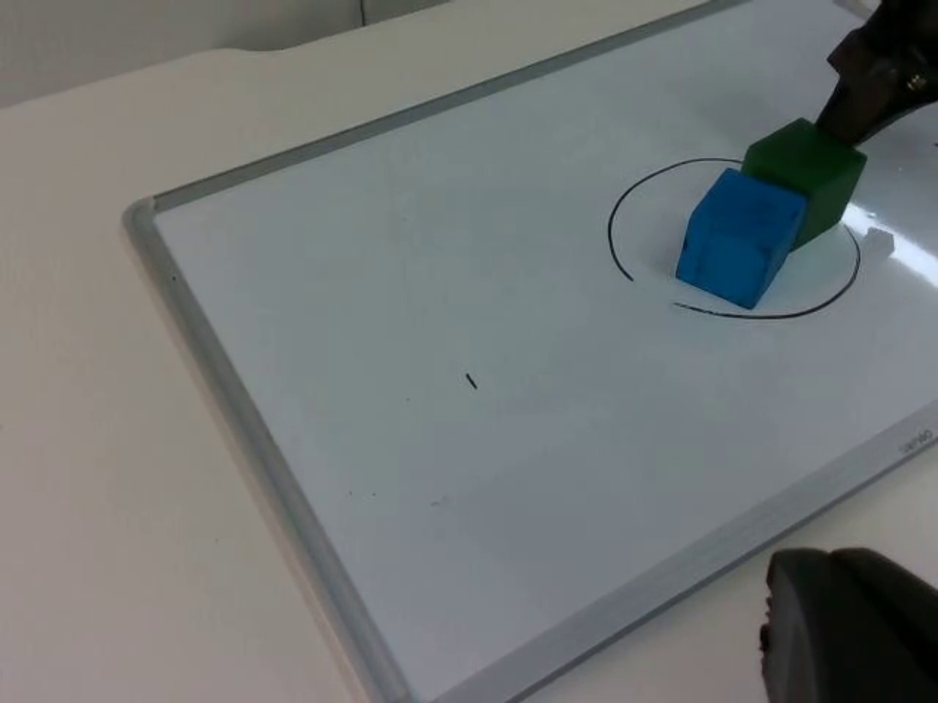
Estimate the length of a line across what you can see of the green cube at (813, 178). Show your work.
True span ≈ 6.7 cm
Edge pixels: (781, 129), (840, 219)
Apparent span = √((840 − 781)² + (219 − 129)²) = 108 px
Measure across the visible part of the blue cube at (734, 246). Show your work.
True span ≈ 6.5 cm
Edge pixels: (714, 293), (763, 183)
Apparent span = √((763 − 714)² + (293 − 183)²) = 120 px
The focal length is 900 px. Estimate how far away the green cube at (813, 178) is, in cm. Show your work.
Depth = focal length × true span ÷ apparent span = 900 × 6.7 ÷ 108 = 55.8 cm
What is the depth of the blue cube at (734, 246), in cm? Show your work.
Depth = focal length × true span ÷ apparent span = 900 × 6.5 ÷ 120 = 48.8 cm
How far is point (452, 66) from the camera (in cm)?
68.7
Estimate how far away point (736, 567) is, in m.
0.42
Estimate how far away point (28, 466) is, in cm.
45.7
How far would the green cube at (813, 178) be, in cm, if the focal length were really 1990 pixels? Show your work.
Depth = focal length × true span ÷ apparent span = 1990 × 6.7 ÷ 108 = 123.5 cm
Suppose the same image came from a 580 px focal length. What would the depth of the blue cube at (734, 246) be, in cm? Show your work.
Depth = focal length × true span ÷ apparent span = 580 × 6.5 ÷ 120 = 31.4 cm
